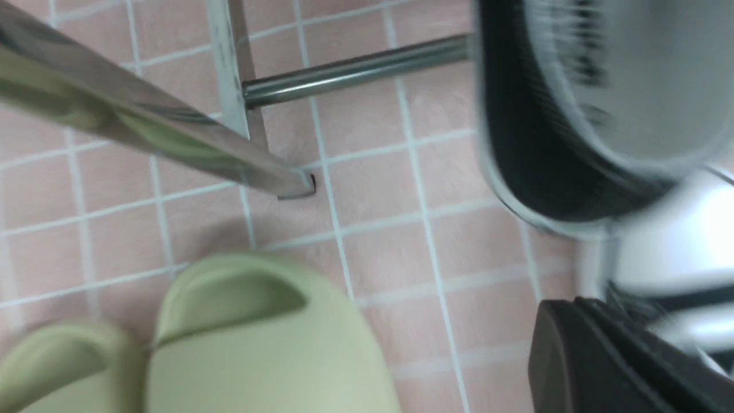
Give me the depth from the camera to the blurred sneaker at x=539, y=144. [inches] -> Close to 6.5 inches.
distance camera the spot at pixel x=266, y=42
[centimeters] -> 29.6 centimeters or so.
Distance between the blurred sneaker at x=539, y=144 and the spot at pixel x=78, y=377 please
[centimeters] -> It comes to 24.8 centimeters.
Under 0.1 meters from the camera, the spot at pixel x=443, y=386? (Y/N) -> N
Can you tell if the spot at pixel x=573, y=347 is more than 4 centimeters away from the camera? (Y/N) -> Y
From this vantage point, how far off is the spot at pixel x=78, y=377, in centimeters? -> The depth is 26.4 centimeters.
